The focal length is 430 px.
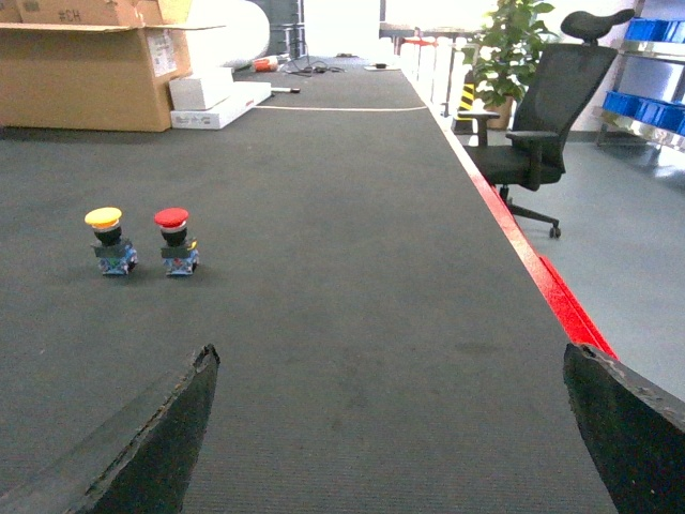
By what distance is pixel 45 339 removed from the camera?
0.426 m

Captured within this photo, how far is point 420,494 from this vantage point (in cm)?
30.0

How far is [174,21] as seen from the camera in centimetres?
122.6

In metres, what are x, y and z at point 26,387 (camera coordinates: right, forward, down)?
(-0.282, 0.375, 0.105)

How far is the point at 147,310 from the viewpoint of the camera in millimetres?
470

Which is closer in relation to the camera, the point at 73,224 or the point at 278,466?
the point at 278,466

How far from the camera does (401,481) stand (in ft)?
1.008

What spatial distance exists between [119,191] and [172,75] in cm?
52.6

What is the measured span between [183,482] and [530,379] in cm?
37.0

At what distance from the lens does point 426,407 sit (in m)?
0.362

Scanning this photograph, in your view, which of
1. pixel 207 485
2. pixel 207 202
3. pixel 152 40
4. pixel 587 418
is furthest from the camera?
pixel 152 40

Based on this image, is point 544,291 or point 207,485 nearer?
point 207,485

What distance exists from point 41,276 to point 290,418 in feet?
1.269

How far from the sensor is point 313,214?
0.709m

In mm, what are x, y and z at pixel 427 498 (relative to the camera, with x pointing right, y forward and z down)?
(54, 298, 162)

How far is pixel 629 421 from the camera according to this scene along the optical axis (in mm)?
79

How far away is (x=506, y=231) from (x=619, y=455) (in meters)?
0.625
